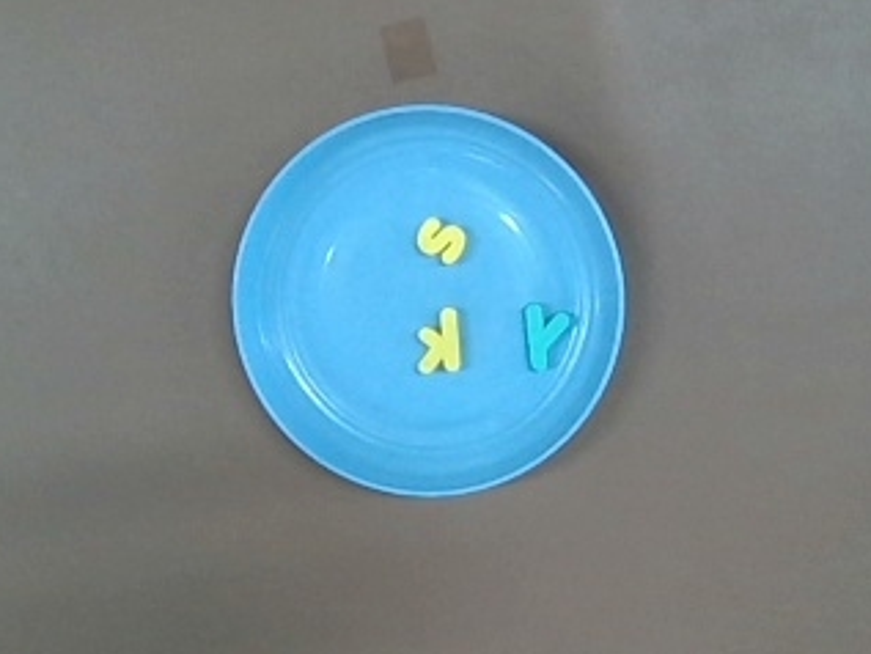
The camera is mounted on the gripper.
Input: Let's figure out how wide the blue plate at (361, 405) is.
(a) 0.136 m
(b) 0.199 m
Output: b
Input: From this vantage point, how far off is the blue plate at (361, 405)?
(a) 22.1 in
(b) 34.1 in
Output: a
